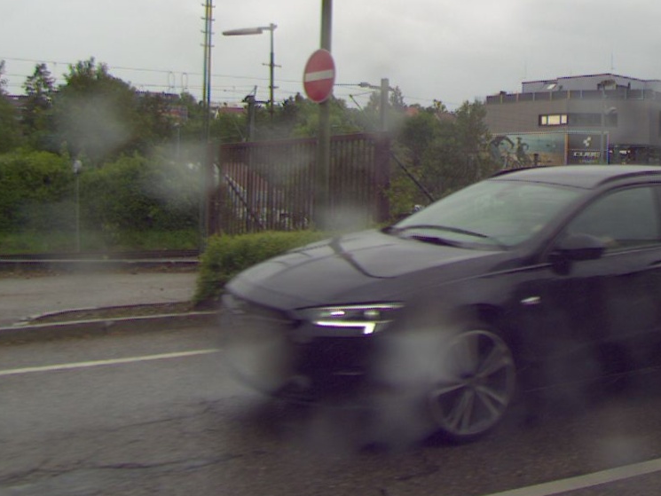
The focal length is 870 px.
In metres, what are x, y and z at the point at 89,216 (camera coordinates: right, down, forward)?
(-13.35, -1.85, 51.13)

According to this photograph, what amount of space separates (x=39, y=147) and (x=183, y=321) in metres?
45.8

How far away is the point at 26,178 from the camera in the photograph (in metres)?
49.1

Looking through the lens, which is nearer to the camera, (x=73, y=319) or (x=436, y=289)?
(x=436, y=289)

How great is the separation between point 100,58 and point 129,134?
580 centimetres

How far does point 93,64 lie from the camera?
59.5 metres

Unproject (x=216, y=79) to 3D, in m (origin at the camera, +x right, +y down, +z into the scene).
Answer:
(-1.27, -1.85, 10.04)

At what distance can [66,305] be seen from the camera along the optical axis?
350 inches

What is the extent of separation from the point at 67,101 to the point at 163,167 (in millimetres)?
9587

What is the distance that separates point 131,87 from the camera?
60.9m

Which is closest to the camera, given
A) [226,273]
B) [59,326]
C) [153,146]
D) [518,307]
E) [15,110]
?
[518,307]

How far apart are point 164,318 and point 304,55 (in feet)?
12.3

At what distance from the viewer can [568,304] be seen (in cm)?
504

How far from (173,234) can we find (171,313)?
151 feet

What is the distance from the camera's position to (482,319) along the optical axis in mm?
4942

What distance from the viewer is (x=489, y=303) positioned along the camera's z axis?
5.09m

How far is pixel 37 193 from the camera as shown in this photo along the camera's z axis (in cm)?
4943

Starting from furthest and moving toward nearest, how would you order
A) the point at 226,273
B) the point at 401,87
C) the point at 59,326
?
the point at 401,87, the point at 226,273, the point at 59,326

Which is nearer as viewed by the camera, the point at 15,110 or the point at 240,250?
the point at 240,250

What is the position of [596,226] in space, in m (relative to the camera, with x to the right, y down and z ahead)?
(2.21, -0.17, 7.02)

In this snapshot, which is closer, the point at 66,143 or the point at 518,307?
the point at 518,307

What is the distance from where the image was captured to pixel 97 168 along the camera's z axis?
51.1 meters

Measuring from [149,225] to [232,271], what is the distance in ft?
148
